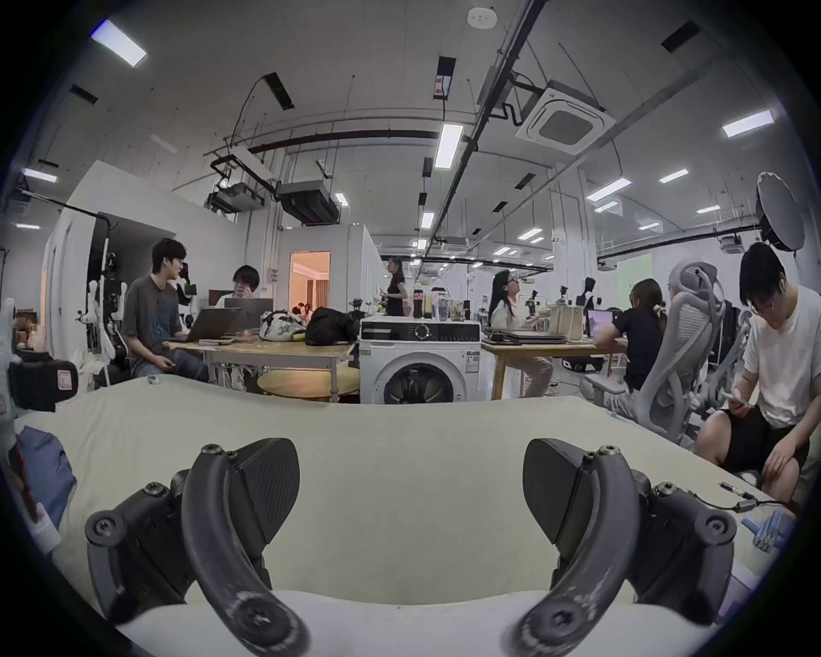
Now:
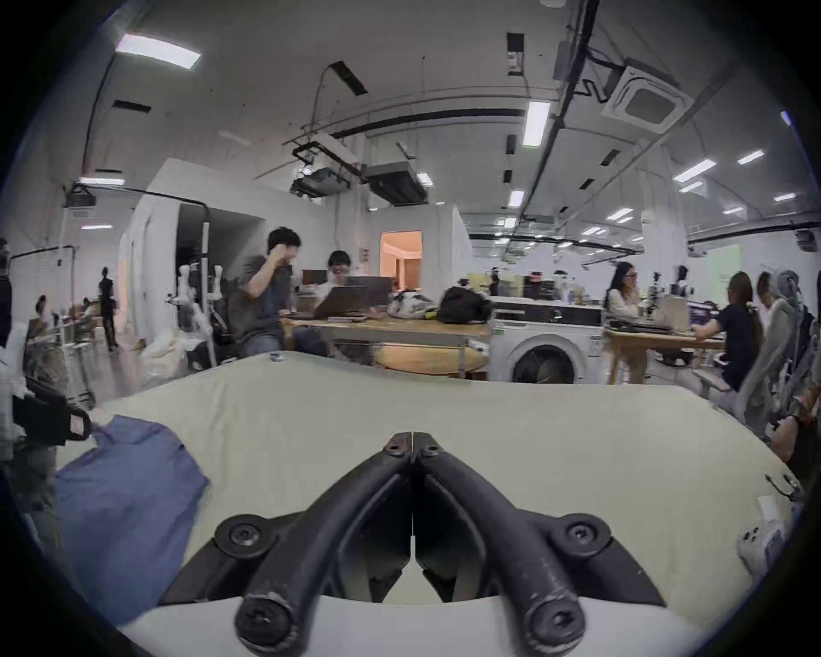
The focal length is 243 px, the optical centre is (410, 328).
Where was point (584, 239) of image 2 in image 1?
[496, 259]
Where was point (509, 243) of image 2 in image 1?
[422, 264]
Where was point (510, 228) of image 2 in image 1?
[422, 249]
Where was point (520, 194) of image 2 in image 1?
[431, 216]
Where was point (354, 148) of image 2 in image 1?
[272, 163]
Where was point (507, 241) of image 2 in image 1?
[420, 262]
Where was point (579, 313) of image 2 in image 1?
[452, 329]
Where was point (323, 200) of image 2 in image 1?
[237, 216]
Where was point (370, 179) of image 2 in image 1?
[283, 197]
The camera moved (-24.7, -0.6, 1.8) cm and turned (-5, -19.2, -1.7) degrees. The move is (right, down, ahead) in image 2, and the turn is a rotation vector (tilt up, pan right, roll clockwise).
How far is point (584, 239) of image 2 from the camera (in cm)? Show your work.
In image 1: (496, 259)
Lens distortion: too large to triangulate
Depth by eye ~ 670.8 cm
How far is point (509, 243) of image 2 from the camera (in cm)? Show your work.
In image 1: (422, 264)
Lens distortion: too large to triangulate
Depth by eye ~ 734.4 cm
